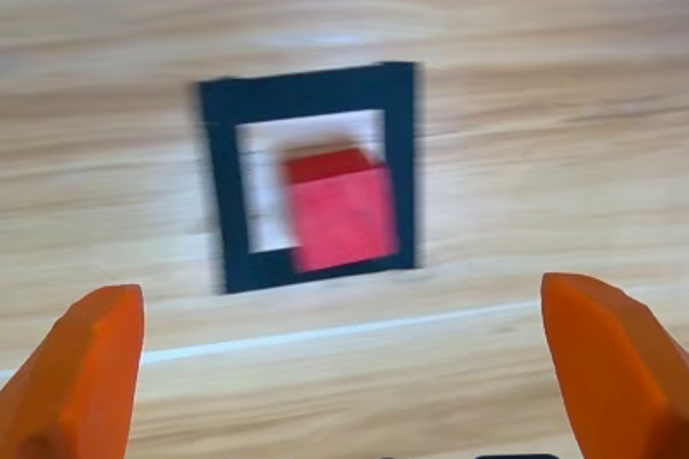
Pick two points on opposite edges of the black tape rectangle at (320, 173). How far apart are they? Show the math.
True size ≈ 9.7 cm
Endpoints: (213, 188), (417, 160)
Size in pixels = √((417 - 213)² + (188 - 160)²) = 206 px
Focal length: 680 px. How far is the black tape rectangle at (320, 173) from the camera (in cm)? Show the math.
Distance from the camera = focal length × true size / size in pixels = 680 × 9.7 / 206 = 32.0 cm
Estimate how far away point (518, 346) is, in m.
0.370
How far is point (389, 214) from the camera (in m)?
0.330
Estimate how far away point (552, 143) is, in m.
0.327
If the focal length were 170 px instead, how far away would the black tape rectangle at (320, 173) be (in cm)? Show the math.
Distance from the camera = focal length × true size / size in pixels = 170 × 9.7 / 206 = 8.0 cm
